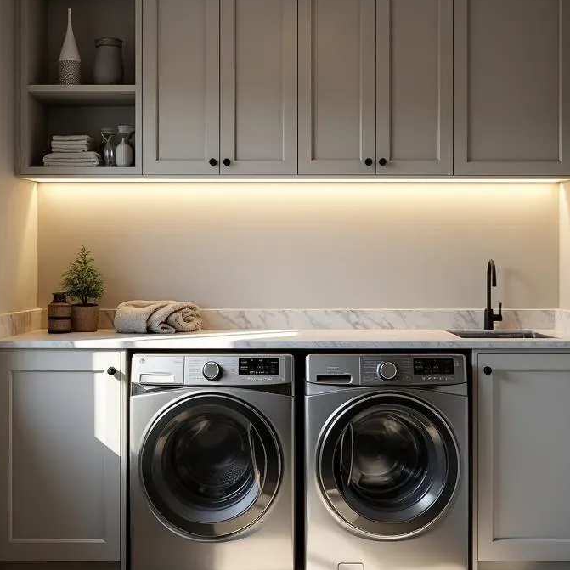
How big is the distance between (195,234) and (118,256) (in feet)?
1.18

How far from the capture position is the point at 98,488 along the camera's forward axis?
310 centimetres

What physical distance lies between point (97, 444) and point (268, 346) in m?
0.73

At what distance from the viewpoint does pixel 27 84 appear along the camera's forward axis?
11.3 ft

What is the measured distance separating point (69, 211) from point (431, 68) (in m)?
1.69

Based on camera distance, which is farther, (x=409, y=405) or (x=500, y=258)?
(x=500, y=258)

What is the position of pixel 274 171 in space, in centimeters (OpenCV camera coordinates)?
(-4, -46, 340)

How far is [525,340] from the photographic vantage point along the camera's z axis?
310 centimetres

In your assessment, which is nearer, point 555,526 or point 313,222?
point 555,526

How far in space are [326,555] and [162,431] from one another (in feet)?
2.47

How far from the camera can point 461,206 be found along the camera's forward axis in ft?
12.3

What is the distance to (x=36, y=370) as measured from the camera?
3114 millimetres

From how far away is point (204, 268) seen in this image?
3.75 metres

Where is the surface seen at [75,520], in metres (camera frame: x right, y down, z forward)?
(-0.78, 0.87, 3.11)

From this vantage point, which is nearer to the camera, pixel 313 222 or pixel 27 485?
pixel 27 485

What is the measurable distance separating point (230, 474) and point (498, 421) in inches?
39.9

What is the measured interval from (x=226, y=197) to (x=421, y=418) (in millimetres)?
1344

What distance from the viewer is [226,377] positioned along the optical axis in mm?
3042

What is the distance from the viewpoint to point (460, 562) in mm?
3066

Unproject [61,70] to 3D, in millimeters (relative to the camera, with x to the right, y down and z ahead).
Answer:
(-929, -893, 3502)

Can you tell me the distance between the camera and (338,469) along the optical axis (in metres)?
3.07
